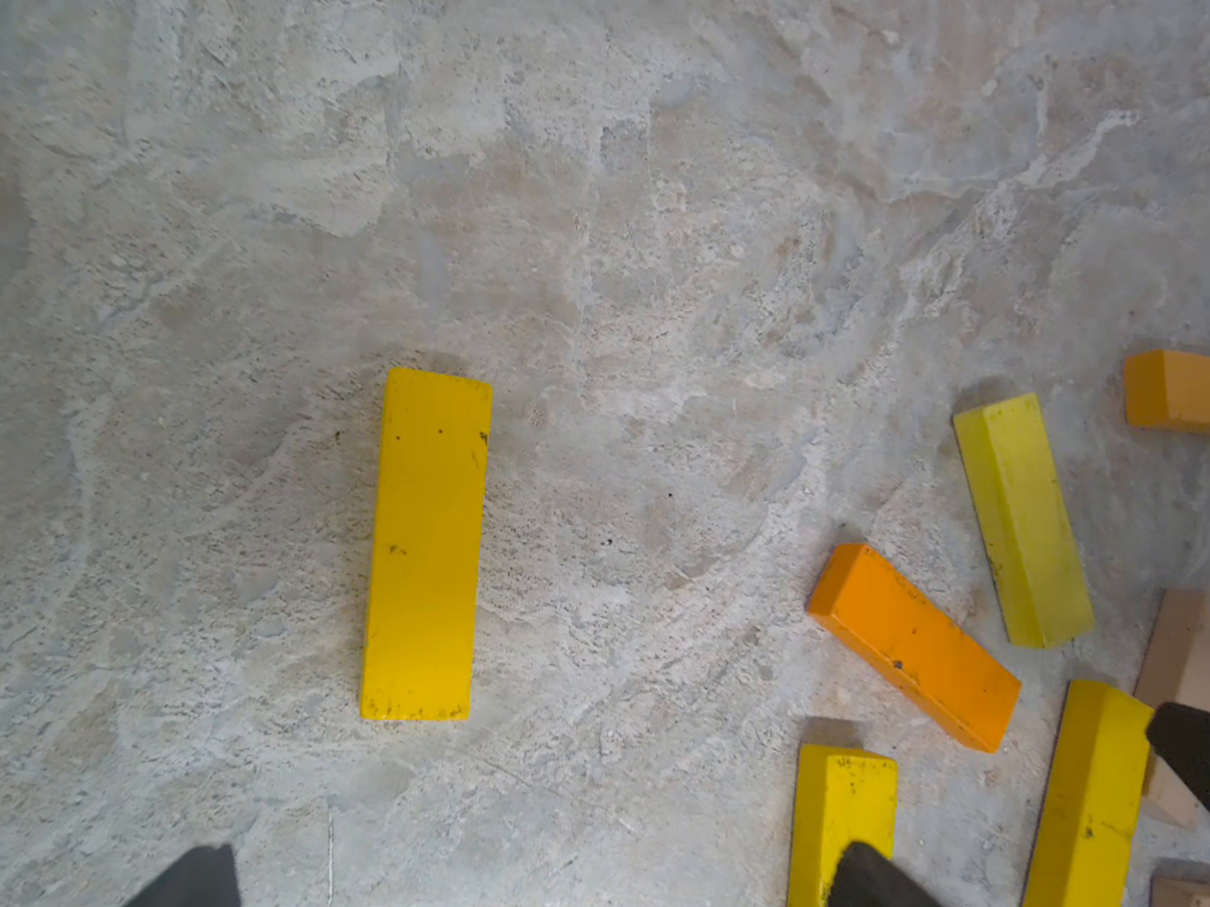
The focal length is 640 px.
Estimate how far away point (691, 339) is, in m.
0.22
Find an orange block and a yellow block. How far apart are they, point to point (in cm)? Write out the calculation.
Orange block: pixel (874, 609), depth: about 21.5 cm
Yellow block: pixel (438, 410), depth: about 17.7 cm
Gap in the image plane: about 15.2 cm
Depth gap = 21.5 - 17.7 = 3.8 cm
Distance = sqrt(gap in the image plane^2 + depth gap^2) = sqrt(15.2^2 + 3.8^2) = 15.7 cm
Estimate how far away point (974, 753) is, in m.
0.24
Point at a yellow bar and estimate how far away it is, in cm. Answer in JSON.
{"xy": [848, 781], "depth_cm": 20.6}
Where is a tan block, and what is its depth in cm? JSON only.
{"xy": [1187, 674], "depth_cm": 26.0}
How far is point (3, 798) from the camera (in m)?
0.15
